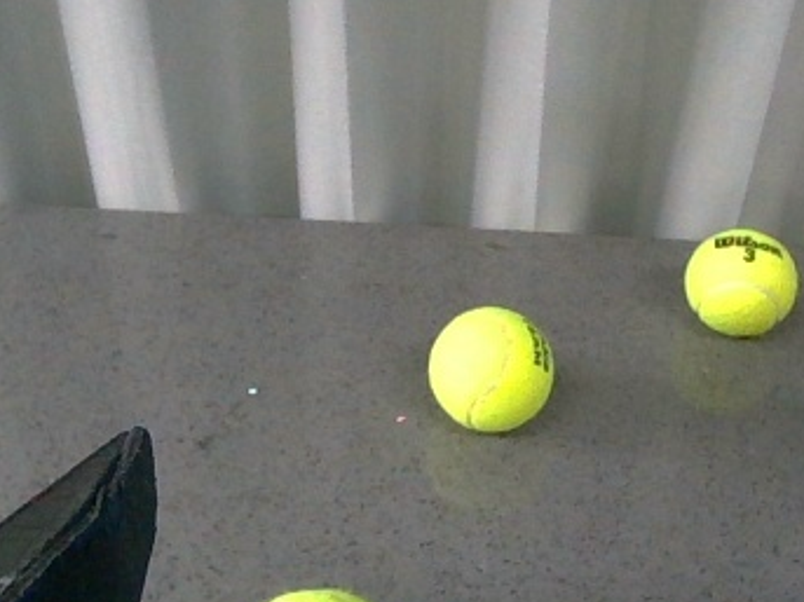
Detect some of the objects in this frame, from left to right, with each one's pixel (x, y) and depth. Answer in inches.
- yellow tennis ball: [491, 368], 18.6 in
- yellow tennis ball: [739, 282], 22.4 in

